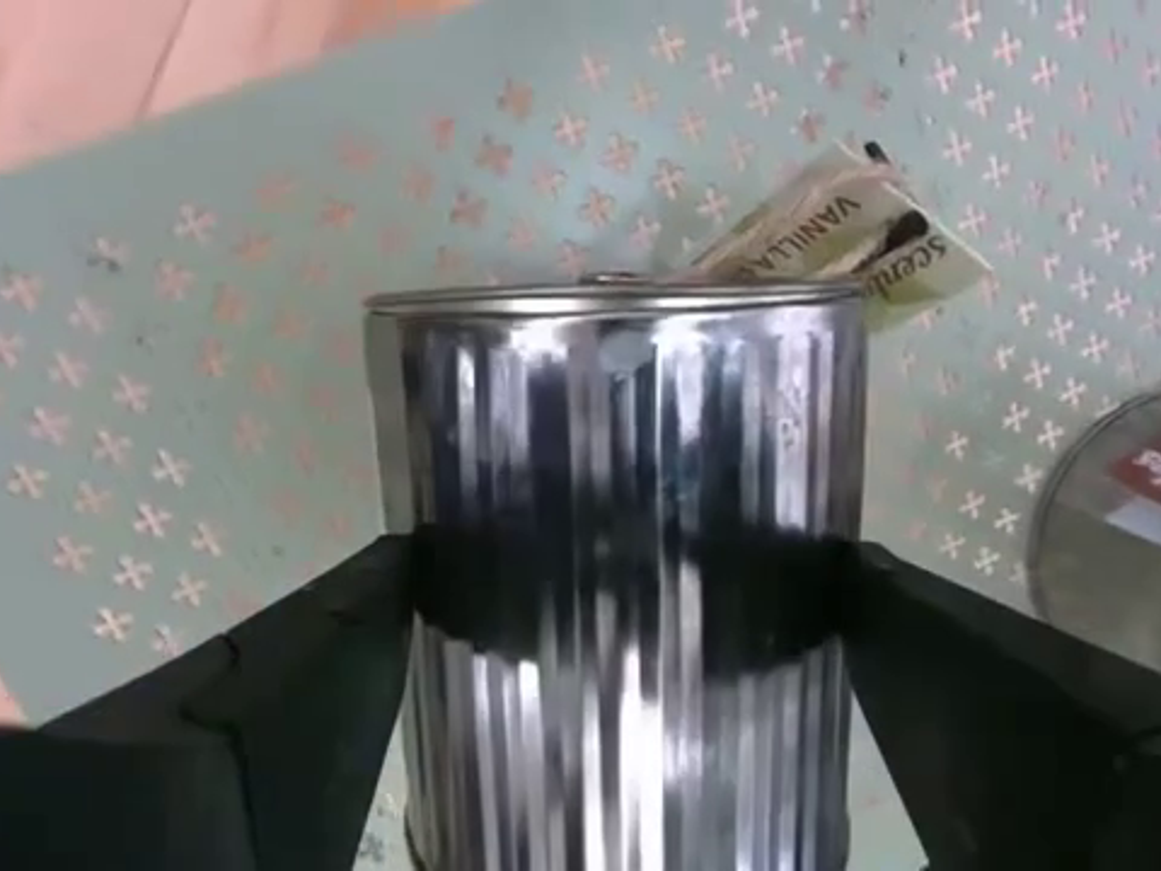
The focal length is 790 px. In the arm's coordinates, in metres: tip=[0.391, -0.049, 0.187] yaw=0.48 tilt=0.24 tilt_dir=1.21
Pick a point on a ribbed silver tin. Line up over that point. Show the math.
Ribbed silver tin: pixel (622, 533)
Going straight down, the gripper lands at: (626, 571)
Error right in the picture: about -0.006 m
Error up in the picture: about 0.012 m
Picture right, in the arm's axes = (cos(yaw), sin(yaw)) = (cos(0.48), sin(0.48)) = (0.887, 0.462)
Picture up, in the arm's axes = (-sin(yaw), cos(yaw)) = (-0.462, 0.887)
Move = error right * picture right + error up * picture up = -0.006 * (0.887, 0.462) + 0.012 * (-0.462, 0.887) = (-0.011, 0.008) m
Target = tip + move = (0.391, -0.049) + (-0.011, 0.008) = (0.380, -0.041) m
Length of the move = sqrt((-0.011)^2 + 0.008^2) = 0.014 m
Already lined up (within 0.02 m)? 0.014 < 0.02, so yes
